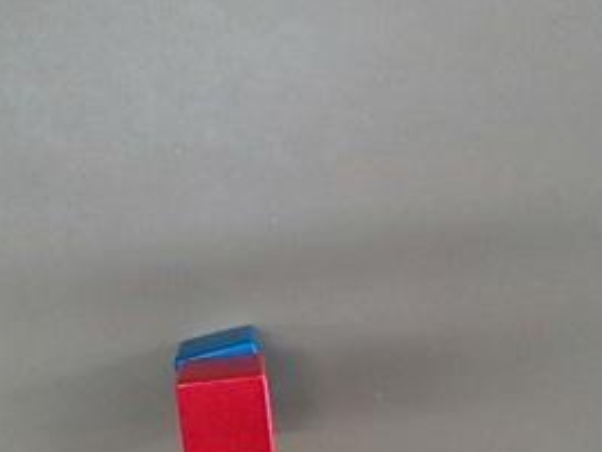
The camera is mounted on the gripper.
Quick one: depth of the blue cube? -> 51.7 cm
